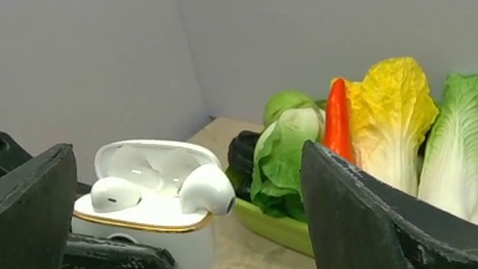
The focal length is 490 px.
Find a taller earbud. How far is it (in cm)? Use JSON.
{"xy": [206, 186], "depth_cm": 15.8}
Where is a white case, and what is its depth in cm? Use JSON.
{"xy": [150, 242], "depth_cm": 15.8}
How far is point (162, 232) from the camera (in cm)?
15.6
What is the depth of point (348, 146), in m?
0.580
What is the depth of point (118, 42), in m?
0.901
